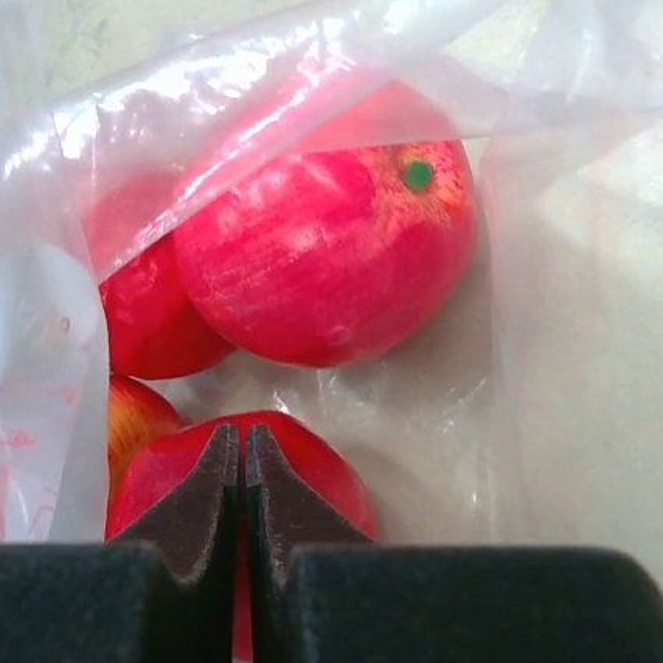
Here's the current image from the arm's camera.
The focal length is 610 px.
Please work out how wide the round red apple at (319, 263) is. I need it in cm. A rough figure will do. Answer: 5 centimetres.
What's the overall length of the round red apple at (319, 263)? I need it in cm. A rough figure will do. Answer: 8 centimetres.
